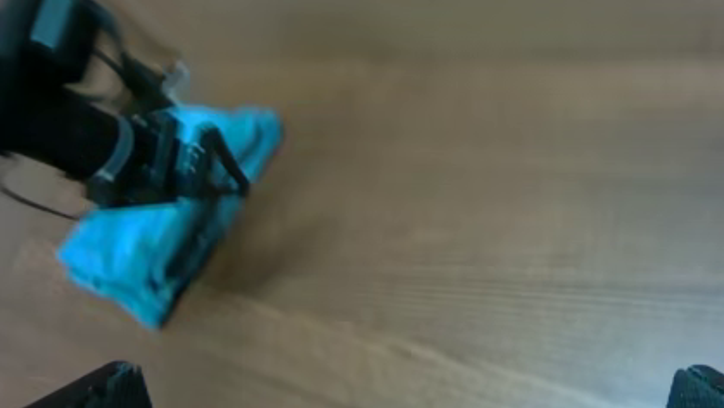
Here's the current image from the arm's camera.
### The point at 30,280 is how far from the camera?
Around 35 inches.

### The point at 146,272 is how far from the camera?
Around 28 inches.

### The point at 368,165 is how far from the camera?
Around 28 inches.

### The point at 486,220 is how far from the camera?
Around 24 inches.

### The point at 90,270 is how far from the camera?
Around 29 inches.

